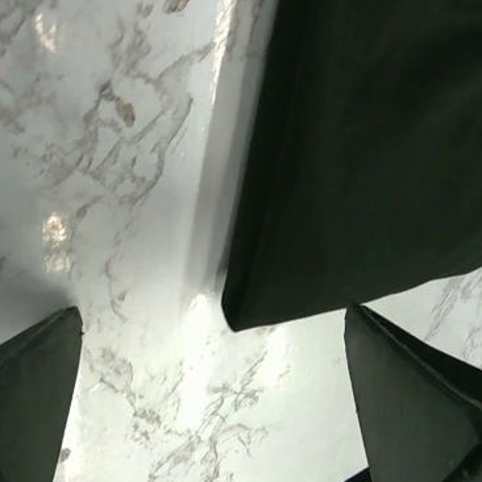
Looking at the gripper, is the black fabric at (441, 70) off to its left or its right?
=> right
I need the approach-axis distance from the fingertips to the black fabric at (441, 70). Measure in cm.
=> 7.1
